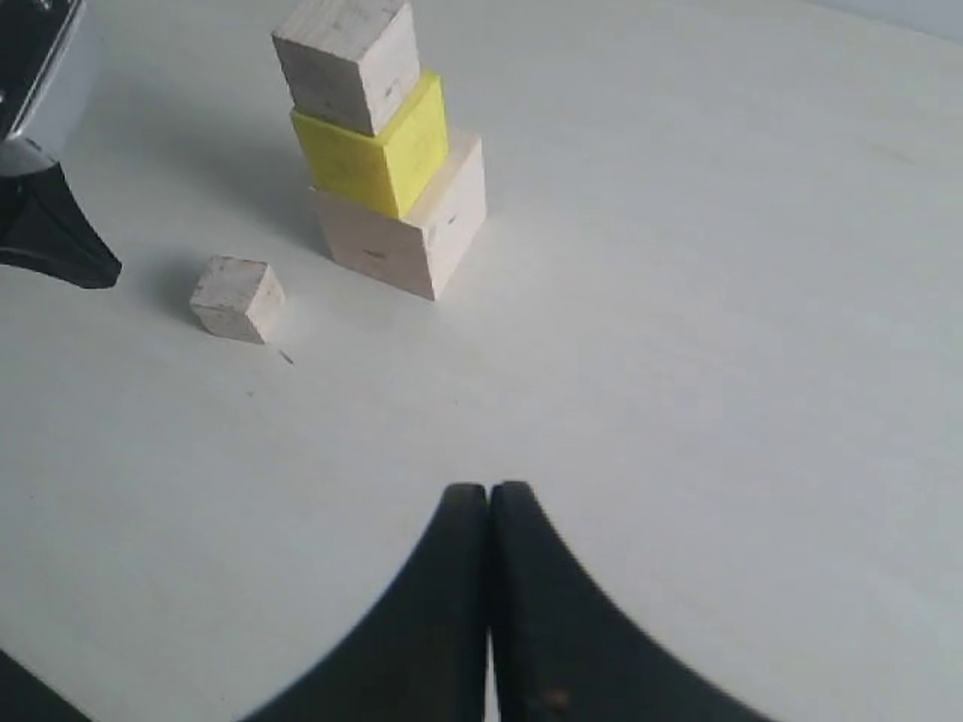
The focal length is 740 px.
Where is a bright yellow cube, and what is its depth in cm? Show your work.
Location: (382, 172)
Endpoints: (313, 174), (445, 134)
Size in pixels = √((445 - 313)² + (174 - 134)²) = 138 px
Physical size ≈ 8.0 cm
Distance = focal length × physical size / size in pixels = 740 × 8.0 / 138 = 42.9 cm
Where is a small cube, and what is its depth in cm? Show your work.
Location: (238, 297)
Endpoints: (195, 290), (280, 307)
Size in pixels = √((280 - 195)² + (307 - 290)²) = 87 px
Physical size ≈ 5.4 cm
Distance = focal length × physical size / size in pixels = 740 × 5.4 / 87 = 45.9 cm
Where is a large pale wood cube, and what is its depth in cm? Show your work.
Location: (346, 51)
Endpoints: (282, 67), (419, 67)
Size in pixels = 419 - 282 = 137 px
Physical size ≈ 6.9 cm
Distance = focal length × physical size / size in pixels = 740 × 6.9 / 137 = 37.3 cm
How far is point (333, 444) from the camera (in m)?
0.453
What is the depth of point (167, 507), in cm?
43.9
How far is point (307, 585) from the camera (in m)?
0.411
